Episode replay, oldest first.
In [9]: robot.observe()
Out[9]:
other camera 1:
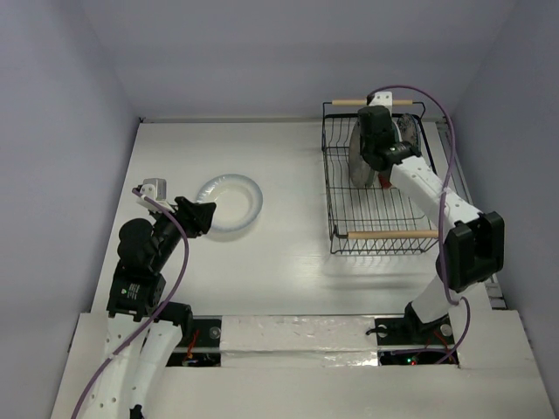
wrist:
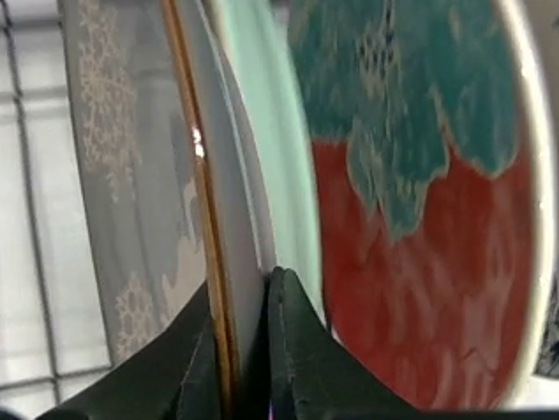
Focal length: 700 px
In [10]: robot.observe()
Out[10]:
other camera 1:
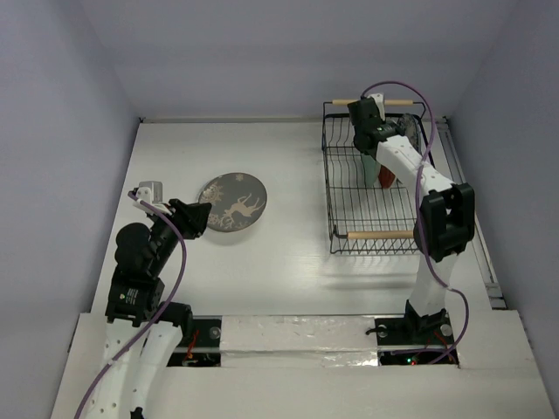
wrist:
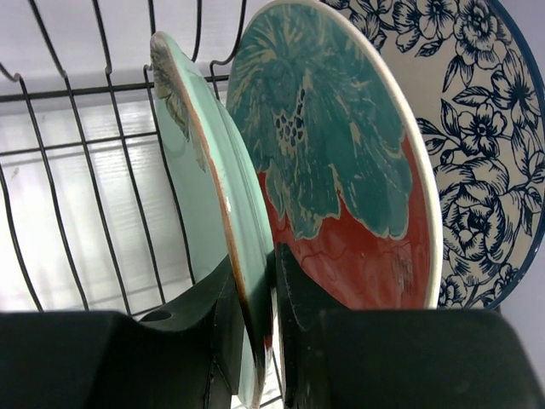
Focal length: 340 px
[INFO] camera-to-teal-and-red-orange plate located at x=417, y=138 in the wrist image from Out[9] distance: 25.7 cm
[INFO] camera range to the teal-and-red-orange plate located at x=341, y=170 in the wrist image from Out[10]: 17.5 cm
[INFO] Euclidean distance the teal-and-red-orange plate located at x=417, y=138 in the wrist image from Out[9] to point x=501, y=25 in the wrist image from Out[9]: 8.3 cm
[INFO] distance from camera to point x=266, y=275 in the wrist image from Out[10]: 12.0 cm
